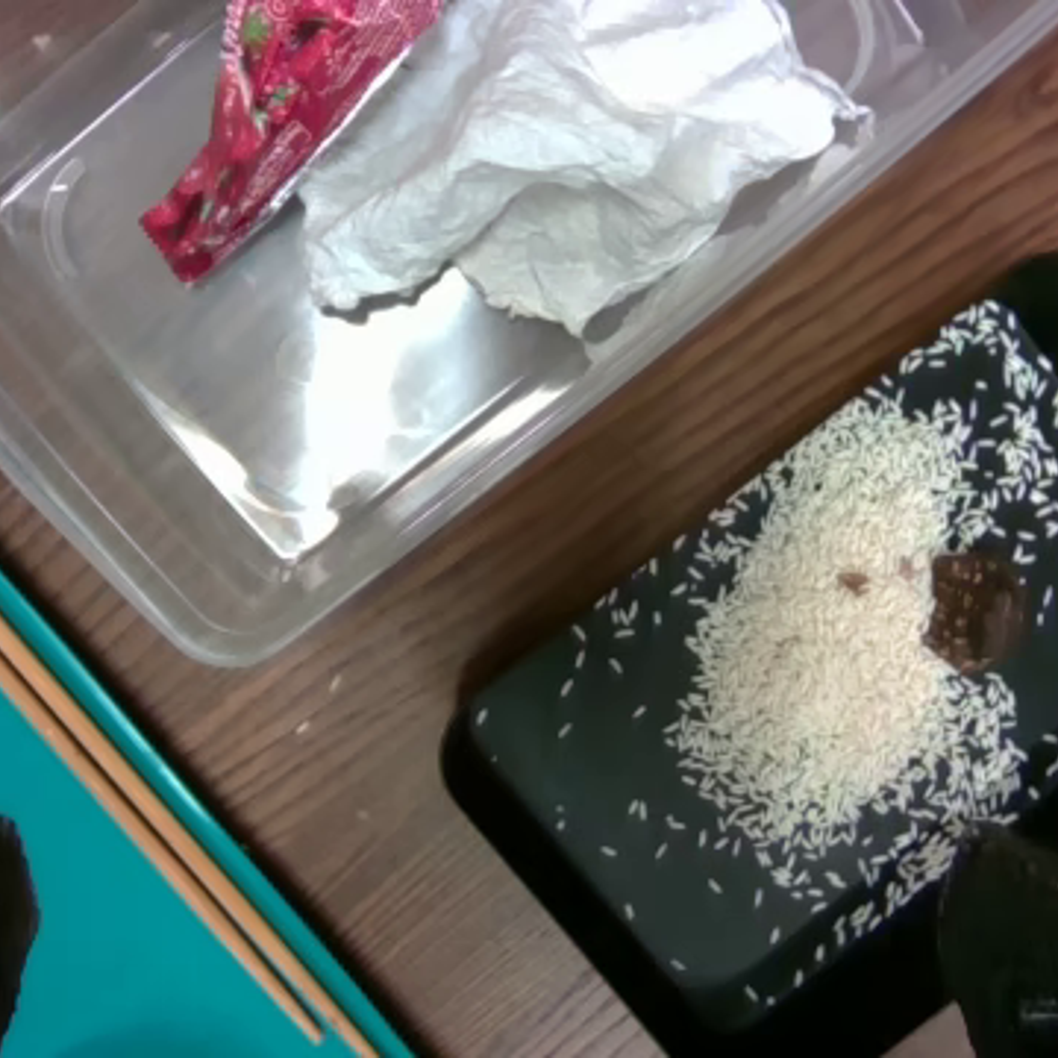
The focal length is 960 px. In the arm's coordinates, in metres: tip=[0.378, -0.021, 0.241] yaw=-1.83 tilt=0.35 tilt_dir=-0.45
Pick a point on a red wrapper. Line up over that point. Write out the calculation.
Red wrapper: at (310, 48)
Spot straight below the gripper: (437, 563)
Error right in the picture ~ -0.041 m
Error up in the picture ~ 0.162 m
Picture right, in the arm's axes = (cos(yaw), sin(yaw)) = (cos(-1.83), sin(-1.83)) = (-0.256, -0.967)
Picture up, in the arm's axes = (-sin(yaw), cos(yaw)) = (0.967, -0.256)
Move = error right * picture right + error up * picture up = -0.041 * (-0.256, -0.967) + 0.162 * (0.967, -0.256) = (0.167, -0.002) m
Goal = tip + move = (0.378, -0.021) + (0.167, -0.002) = (0.545, -0.023) m
Length of the move = sqrt(0.167**2 + (-0.002)**2) = 0.167 m
Lined up before moving (within 0.02 m)? 0.167 >= 0.02, so no
